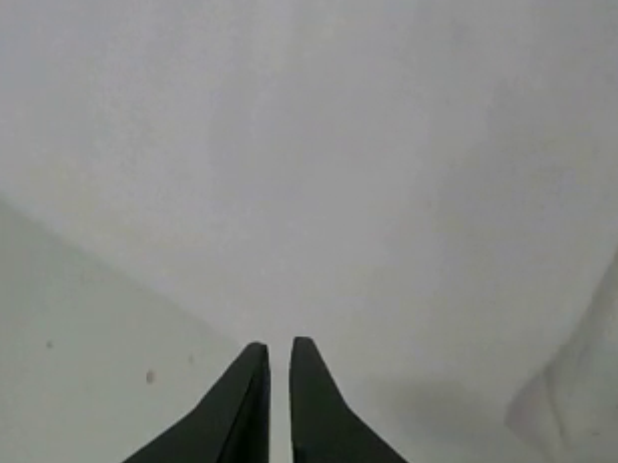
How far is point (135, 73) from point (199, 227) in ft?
0.237

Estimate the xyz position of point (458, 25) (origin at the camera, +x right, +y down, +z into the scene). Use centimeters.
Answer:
(4.1, -5.6, 21.8)

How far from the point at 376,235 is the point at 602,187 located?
2.65 inches

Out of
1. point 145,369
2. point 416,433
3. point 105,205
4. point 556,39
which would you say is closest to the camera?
point 556,39

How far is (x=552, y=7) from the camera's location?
20.0 centimetres

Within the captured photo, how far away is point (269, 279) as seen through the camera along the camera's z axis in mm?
259

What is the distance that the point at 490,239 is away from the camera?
0.209 meters

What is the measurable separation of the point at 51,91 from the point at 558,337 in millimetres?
247

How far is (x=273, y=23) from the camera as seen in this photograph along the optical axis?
0.859 feet

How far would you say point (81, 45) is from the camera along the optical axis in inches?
13.10

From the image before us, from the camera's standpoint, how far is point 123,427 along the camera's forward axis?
1.004 feet

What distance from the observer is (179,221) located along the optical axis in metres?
0.289

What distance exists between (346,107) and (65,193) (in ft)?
0.495

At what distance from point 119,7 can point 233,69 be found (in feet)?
0.243

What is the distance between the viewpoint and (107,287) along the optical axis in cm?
31.5

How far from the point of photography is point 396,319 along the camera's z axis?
0.745 ft

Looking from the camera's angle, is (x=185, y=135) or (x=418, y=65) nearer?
(x=418, y=65)

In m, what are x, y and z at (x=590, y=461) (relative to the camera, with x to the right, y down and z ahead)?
(0.068, 0.056, 0.190)

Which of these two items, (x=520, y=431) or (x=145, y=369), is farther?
(x=145, y=369)

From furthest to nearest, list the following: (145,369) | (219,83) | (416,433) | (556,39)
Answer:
(145,369), (219,83), (416,433), (556,39)

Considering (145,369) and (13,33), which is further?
(13,33)

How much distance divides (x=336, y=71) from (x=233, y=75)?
0.148ft

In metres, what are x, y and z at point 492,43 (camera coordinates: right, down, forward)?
(0.049, -0.050, 0.211)
